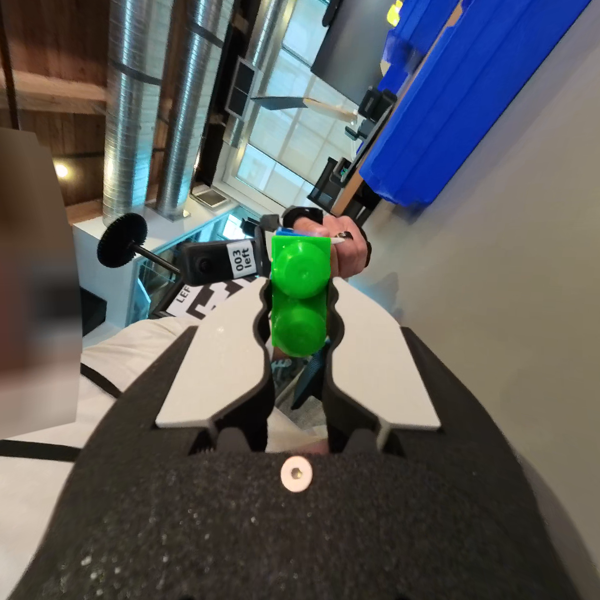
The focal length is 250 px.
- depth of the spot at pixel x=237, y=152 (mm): 4837
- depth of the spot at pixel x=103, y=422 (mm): 62
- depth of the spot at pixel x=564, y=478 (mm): 93
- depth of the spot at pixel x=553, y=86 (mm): 236
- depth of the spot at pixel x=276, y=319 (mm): 133
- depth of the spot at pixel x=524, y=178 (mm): 204
